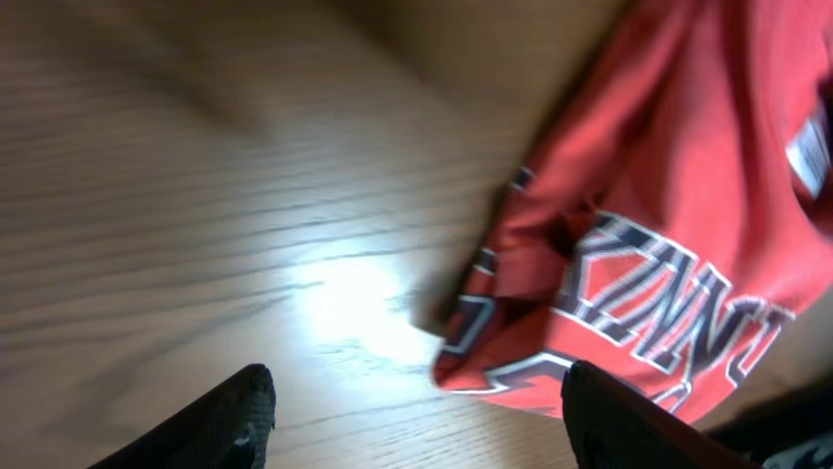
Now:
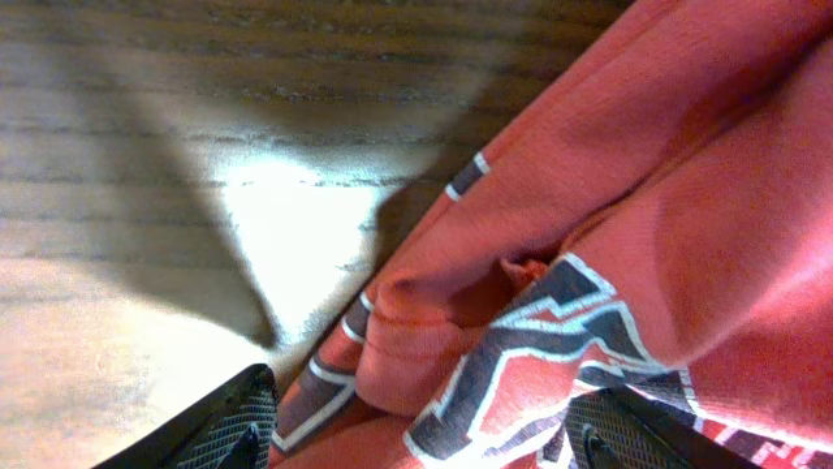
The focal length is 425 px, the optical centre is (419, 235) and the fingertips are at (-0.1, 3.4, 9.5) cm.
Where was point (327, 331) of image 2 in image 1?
[464, 276]
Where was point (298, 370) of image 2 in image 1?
[452, 303]
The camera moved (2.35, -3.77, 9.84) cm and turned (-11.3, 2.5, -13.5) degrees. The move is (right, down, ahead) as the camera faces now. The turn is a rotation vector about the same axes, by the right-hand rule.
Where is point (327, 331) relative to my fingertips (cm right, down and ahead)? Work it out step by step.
In image 1: (464, 276)
Lens distortion: small
Corrected for the turn = (464, 276) rotated by (11.3, -2.5, 13.5) degrees = (444, 200)
Disparity in y = 200 - 331 = -131 px
Pixels from centre = 200 - 235 = -35 px
Depth = (focal length * move down - pixels from centre * move ahead) / disparity = (425 * (-3.77) - (-35) * 9.84) / (-131) = (-1602.25 - (-344.4)) / (-131) = -1257.85 / (-131) = 9.6 cm
Right of the camera = (x - centre x) * depth / focal length = (327 - 419) * 9.6 / 425 = -2.1 cm
Down from the camera = (y - centre y) * depth / focal length = (331 - 235) * 9.6 / 425 = 2.2 cm
From the fingertips = (right, down, depth) - fingertips = (-2.1, 2.2, 9.6) - (-0.1, 3.4, 9.5) = (-2.0, -1.2, 0.1) cm
If I closed now, would that point be between the fingertips? maybe
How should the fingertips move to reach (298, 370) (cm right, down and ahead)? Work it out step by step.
In image 1: (452, 303)
Lens distortion: small
Corrected for the turn = (452, 303) rotated by (11.3, -2.5, 13.5) degrees = (426, 223)
Disparity in y = 223 - 370 = -147 px
Pixels from centre = 223 - 235 = -12 px
Depth = (focal length * move down - pixels from centre * move ahead) / disparity = (425 * (-3.77) - (-12) * 9.84) / (-147) = (-1602.25 - (-118.08)) / (-147) = -1484.17 / (-147) = 10.1 cm
Right of the camera = (x - centre x) * depth / focal length = (298 - 419) * 10.1 / 425 = -2.9 cm
Down from the camera = (y - centre y) * depth / focal length = (370 - 235) * 10.1 / 425 = 3.2 cm
From the fingertips = (right, down, depth) - fingertips = (-2.9, 3.2, 10.1) - (-0.1, 3.4, 9.5) = (-2.8, -0.2, 0.6) cm
If I closed now, would that point be between the fingertips? maybe
